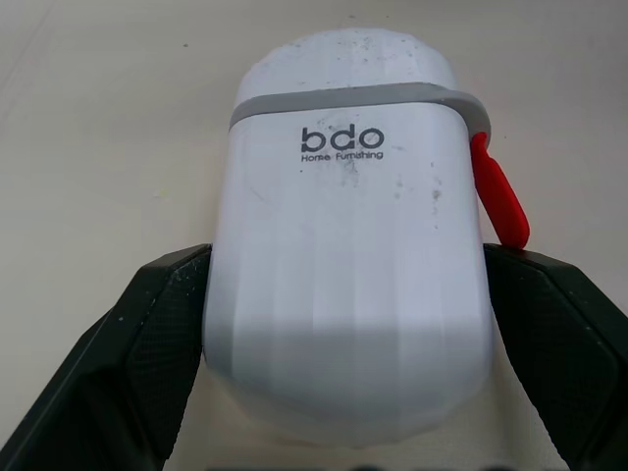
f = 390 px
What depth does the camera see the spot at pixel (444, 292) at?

0.070 metres

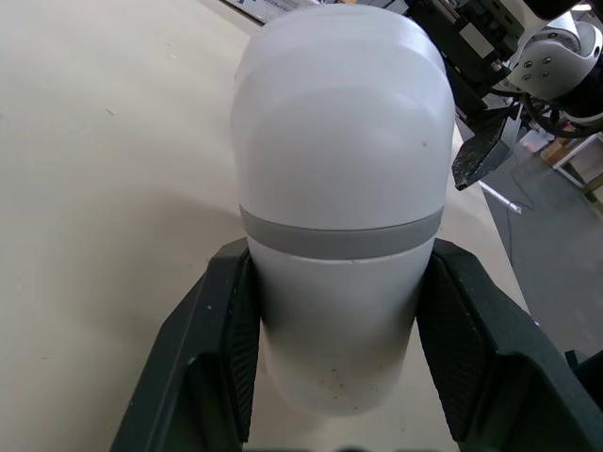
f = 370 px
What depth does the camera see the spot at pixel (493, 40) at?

0.177 metres

